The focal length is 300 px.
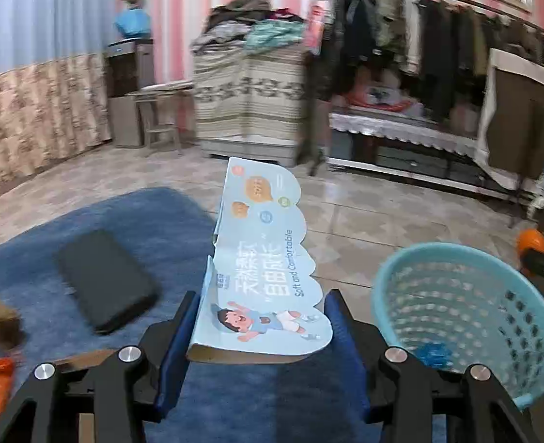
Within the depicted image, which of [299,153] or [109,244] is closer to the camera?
[109,244]

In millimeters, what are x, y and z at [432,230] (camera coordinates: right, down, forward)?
(816, 45, 1364)

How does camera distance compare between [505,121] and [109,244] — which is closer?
[109,244]

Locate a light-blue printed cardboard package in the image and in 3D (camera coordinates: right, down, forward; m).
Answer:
[262, 274], at (-0.004, 0.023, 0.127)

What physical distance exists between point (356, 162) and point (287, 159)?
0.464 meters

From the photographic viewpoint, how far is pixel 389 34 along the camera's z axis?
4.540 feet

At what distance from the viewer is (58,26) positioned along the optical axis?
1.639 meters

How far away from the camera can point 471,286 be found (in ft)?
1.152

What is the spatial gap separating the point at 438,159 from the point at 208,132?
1610 mm

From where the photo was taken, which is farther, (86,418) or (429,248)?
(429,248)

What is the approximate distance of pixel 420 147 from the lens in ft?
5.771

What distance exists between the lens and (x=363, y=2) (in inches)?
53.60

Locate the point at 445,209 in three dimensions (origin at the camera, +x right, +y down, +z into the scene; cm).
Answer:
(104.3, -7.4, 157.9)

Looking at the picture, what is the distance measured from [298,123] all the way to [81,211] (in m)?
1.711

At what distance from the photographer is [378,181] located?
6.203ft

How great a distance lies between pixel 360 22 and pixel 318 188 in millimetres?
1045

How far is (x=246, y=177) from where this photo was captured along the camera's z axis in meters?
0.158

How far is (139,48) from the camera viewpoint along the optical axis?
212.6cm
